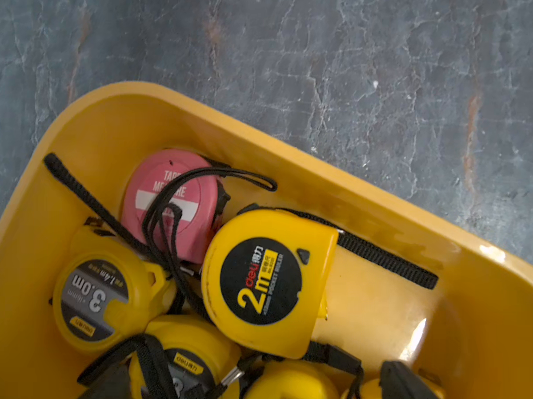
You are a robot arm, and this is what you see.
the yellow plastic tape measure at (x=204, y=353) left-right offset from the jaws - 2.3 centimeters left
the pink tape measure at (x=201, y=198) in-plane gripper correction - 2.7 centimeters left; 2.2 centimeters up
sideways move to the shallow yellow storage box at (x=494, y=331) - 10.8 centimeters right
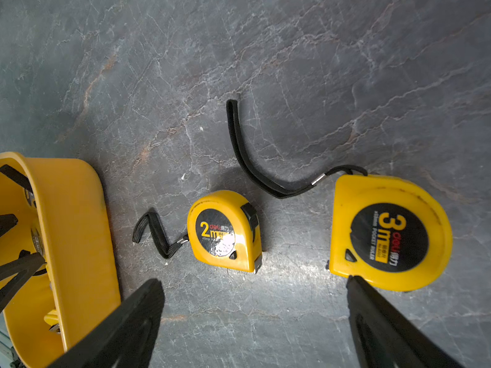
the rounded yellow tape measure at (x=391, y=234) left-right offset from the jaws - 7.2 centimeters right
